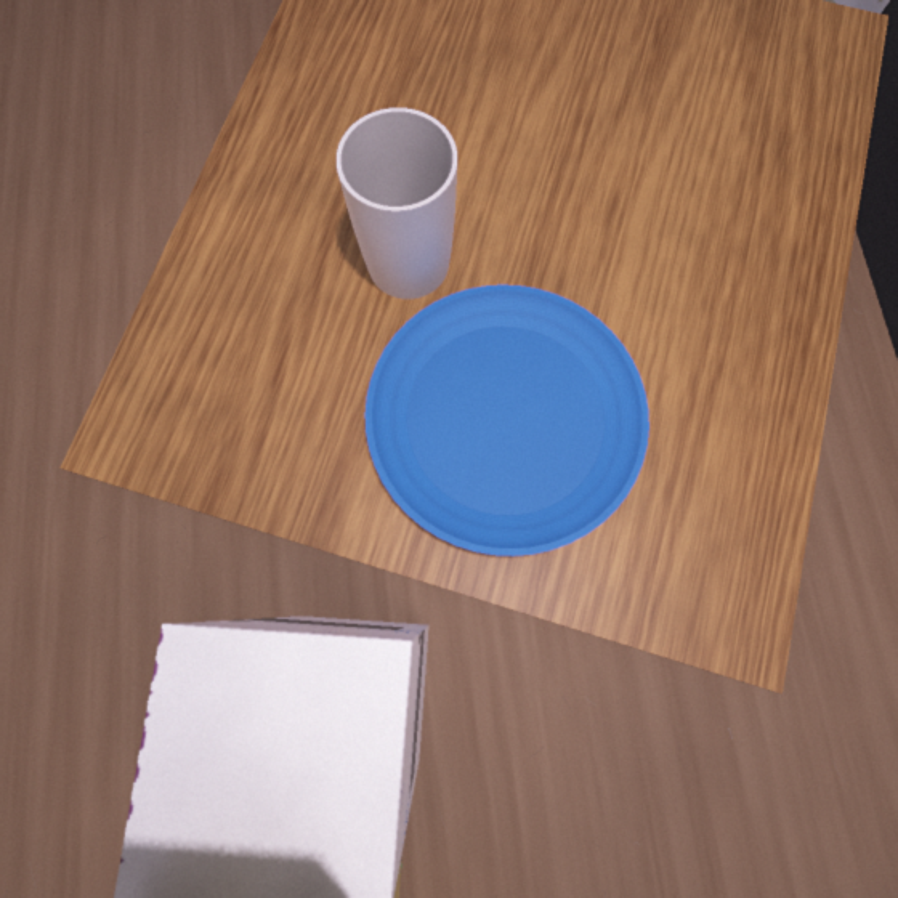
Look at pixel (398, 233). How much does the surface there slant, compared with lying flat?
about 89°
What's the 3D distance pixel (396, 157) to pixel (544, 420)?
about 5.3 inches
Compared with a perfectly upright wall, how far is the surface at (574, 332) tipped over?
about 67°
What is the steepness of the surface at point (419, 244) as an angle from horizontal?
about 89°
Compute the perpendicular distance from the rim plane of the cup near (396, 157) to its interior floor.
about 2.7 inches
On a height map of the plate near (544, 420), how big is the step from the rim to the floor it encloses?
about 0.3 inches
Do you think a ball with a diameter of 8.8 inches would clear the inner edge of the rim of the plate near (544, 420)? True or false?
false
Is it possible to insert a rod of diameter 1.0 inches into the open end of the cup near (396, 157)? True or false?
true
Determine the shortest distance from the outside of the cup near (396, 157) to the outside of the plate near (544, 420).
about 0.4 inches
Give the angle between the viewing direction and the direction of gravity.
about 15°
